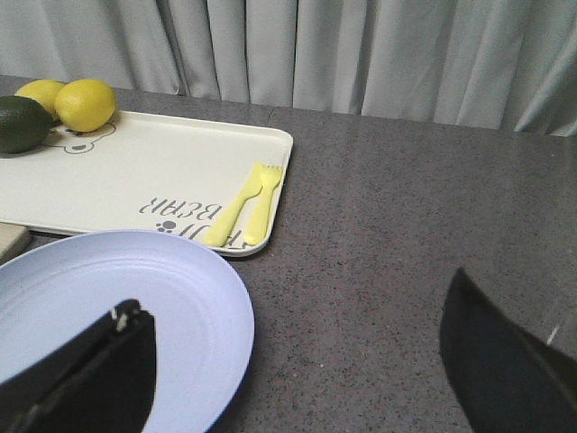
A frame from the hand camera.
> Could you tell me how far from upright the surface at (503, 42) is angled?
3 degrees
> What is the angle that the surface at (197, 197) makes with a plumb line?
89 degrees
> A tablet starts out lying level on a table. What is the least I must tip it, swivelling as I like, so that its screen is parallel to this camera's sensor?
52 degrees
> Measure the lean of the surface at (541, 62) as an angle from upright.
4 degrees
